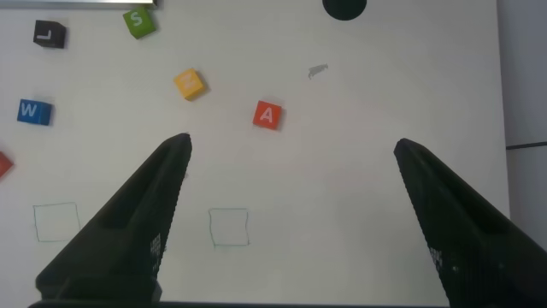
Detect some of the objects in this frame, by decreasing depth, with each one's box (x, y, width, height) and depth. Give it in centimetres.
black letter cube: [33, 21, 33, 28], 35.6 cm
green letter cube: [123, 7, 33, 32], 35.3 cm
blue letter cube: [17, 99, 35, 27], 35.3 cm
yellow letter cube: [174, 68, 31, 32], 35.1 cm
red letter cube: [253, 101, 29, 29], 34.8 cm

